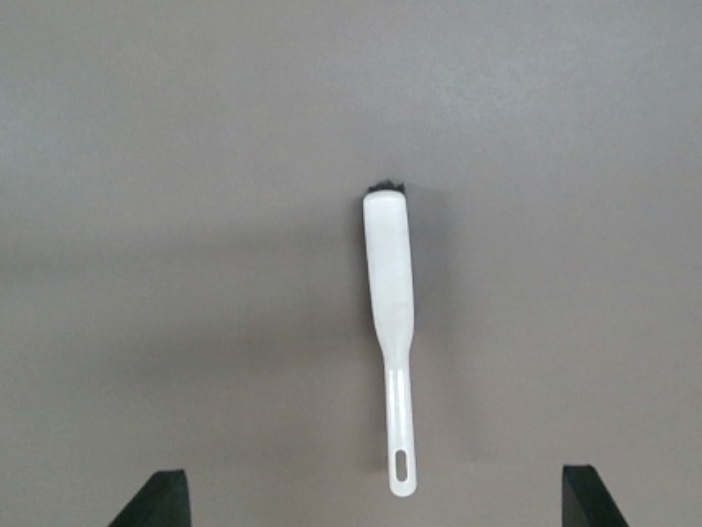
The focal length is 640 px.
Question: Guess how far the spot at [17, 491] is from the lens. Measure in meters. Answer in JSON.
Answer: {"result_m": 0.706}

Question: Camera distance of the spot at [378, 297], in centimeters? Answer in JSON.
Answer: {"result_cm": 58.6}

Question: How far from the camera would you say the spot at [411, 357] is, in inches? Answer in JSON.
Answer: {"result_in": 25.1}

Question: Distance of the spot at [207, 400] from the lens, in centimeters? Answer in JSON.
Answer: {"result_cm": 66.7}

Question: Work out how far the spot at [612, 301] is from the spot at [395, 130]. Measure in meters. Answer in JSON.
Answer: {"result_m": 0.273}

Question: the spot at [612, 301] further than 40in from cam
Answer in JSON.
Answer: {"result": false}

